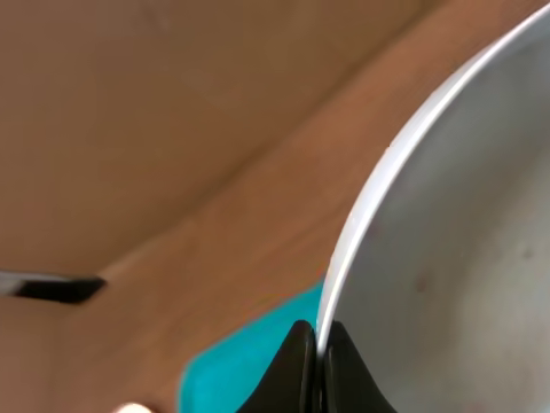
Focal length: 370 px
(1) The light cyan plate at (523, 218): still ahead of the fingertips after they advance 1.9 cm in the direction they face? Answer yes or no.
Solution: yes
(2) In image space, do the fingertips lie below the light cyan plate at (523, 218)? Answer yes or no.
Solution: yes
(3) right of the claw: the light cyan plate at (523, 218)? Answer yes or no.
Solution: yes
